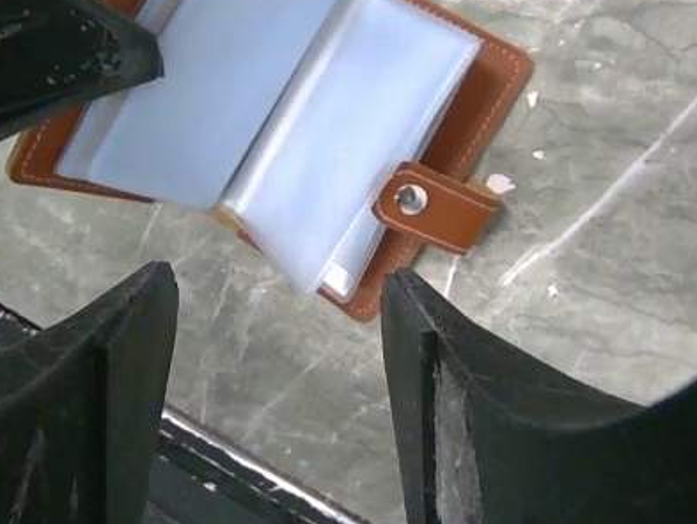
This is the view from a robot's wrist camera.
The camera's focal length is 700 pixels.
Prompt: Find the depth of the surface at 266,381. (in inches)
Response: About 10.7 inches

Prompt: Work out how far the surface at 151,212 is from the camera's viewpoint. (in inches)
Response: About 10.9 inches

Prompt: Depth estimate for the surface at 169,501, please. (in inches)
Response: About 11.7 inches

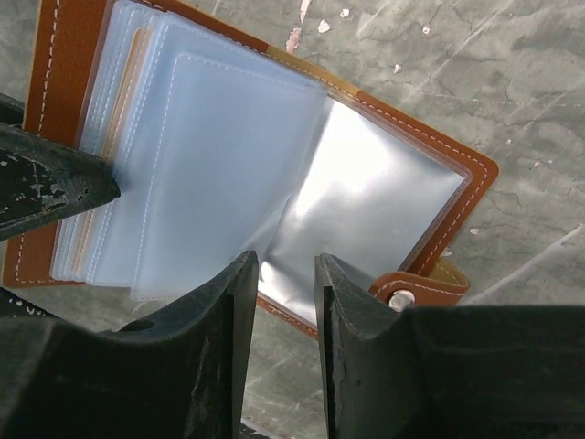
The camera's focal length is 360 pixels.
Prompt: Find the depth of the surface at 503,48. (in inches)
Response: About 4.7 inches

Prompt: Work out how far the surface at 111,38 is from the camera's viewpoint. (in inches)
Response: About 3.5 inches

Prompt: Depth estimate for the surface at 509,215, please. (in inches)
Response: About 5.3 inches

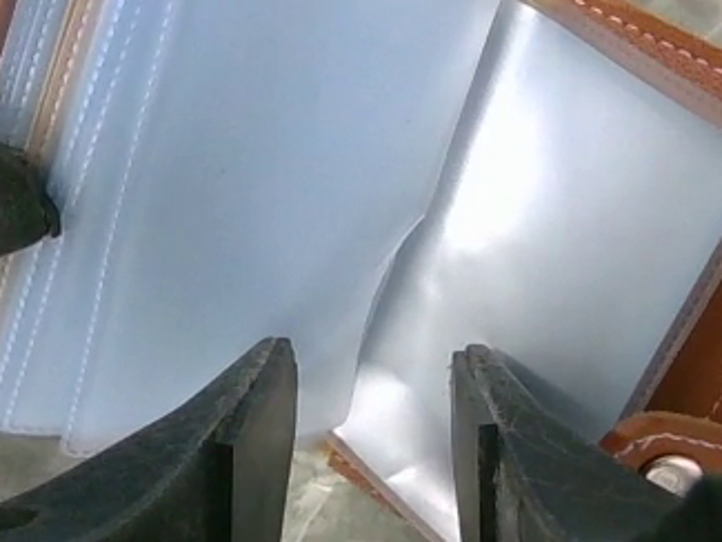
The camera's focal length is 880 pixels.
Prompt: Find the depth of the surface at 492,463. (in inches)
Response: About 3.8 inches

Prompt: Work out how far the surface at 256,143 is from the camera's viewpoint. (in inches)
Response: About 5.0 inches

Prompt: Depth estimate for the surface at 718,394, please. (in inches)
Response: About 5.1 inches

